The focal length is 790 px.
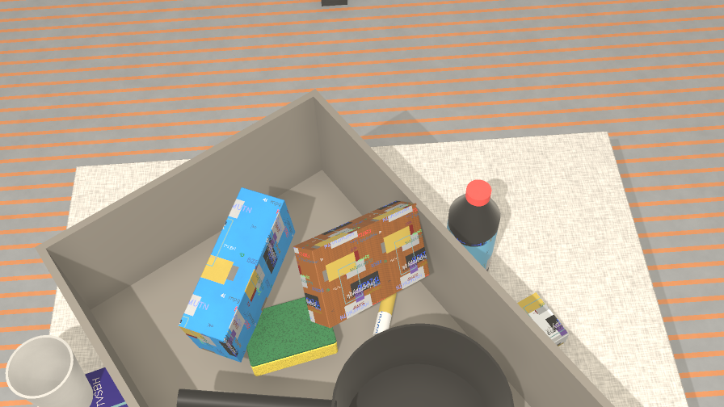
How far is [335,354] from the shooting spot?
3.353ft

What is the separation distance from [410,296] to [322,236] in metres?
0.22

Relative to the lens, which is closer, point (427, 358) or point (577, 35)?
point (427, 358)

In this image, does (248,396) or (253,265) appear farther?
(253,265)

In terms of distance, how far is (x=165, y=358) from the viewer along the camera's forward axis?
3.364 ft

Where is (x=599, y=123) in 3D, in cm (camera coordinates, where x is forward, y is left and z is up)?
(222.7, -67.0, 22.6)

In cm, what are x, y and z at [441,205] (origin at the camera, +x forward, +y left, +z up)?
(114.7, -11.5, -0.3)

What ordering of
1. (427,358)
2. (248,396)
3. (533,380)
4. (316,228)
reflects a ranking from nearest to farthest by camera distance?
(248,396), (533,380), (427,358), (316,228)

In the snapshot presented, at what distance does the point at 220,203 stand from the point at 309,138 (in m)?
0.15

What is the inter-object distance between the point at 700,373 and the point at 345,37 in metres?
1.37

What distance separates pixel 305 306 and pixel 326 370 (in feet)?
0.28

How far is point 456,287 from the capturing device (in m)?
0.97

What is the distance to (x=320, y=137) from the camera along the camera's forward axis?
1.11m

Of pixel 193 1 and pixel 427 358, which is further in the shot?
pixel 193 1

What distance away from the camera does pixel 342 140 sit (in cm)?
104.0

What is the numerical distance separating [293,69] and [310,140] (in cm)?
130.2

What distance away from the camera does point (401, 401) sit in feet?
3.22

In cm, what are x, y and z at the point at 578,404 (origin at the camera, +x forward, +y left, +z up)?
(85.4, -23.4, -21.8)

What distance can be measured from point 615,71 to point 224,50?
3.850ft

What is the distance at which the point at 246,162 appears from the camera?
1052mm

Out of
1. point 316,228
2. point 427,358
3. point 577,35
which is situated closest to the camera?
point 427,358

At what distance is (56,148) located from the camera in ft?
7.30

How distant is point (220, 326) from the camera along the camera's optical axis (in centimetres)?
90.2
